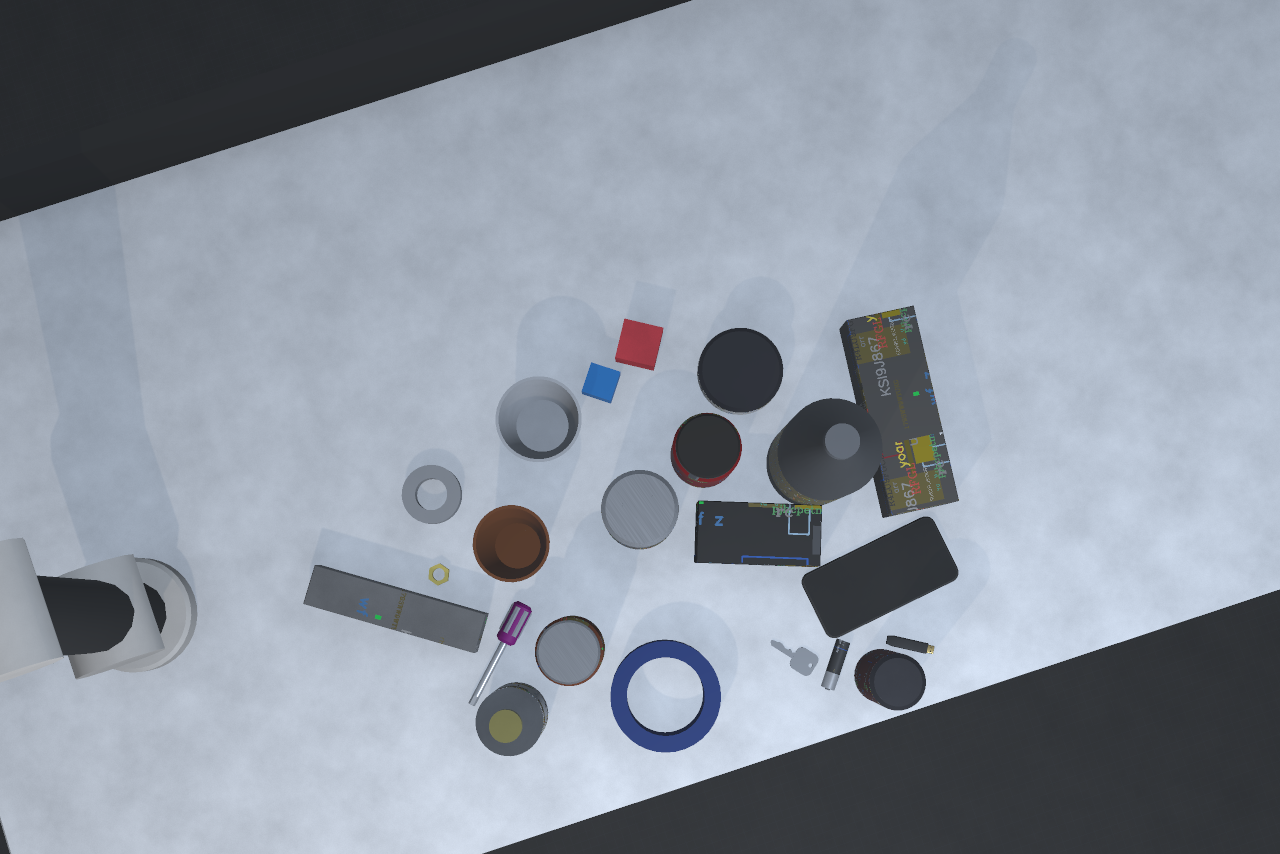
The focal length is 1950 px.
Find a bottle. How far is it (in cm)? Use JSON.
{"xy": [824, 453], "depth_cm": 168.3}
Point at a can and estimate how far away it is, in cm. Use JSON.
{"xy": [890, 679], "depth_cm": 181.8}
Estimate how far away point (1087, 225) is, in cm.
198.9
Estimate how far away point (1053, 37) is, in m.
2.005
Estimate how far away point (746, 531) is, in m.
1.887
